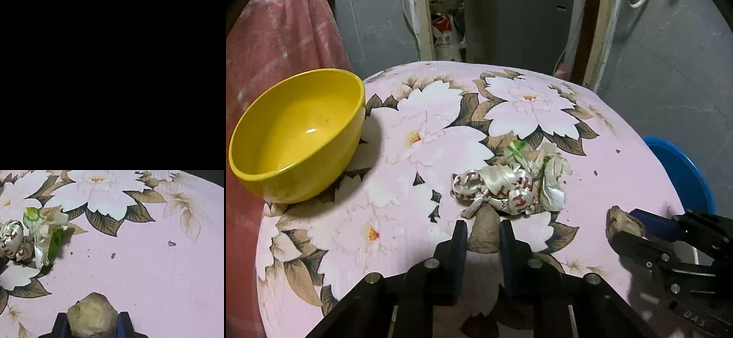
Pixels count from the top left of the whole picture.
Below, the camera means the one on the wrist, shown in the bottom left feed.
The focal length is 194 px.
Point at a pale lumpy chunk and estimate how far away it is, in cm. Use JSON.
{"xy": [93, 320], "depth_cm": 10.8}
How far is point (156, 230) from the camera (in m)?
0.15
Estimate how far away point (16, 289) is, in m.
0.15
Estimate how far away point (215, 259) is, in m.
0.13
